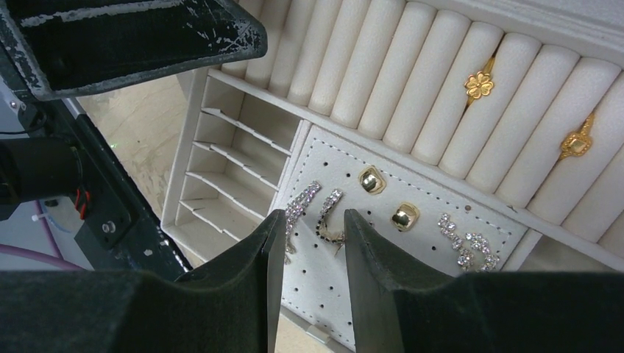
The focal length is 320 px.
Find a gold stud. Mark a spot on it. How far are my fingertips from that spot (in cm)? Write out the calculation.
Where the fingertips would meet: pixel (314, 214), depth ≈ 15.0 cm
Gold stud: pixel (406, 216), depth ≈ 14.1 cm
Ahead = object depth - fingertip depth = 14.1 - 15.0 = -0.9 cm
Right of the fingertips ≈ 4.1 cm
Down from the fingertips ≈ 0.0 cm
Straight-line distance = √(ahead² + right² + down²) = √((-0.9)² + 4.1² + 0.0²) = 4.2 cm
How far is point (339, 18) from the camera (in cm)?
14.5
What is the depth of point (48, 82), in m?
0.10
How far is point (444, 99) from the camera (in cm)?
13.4
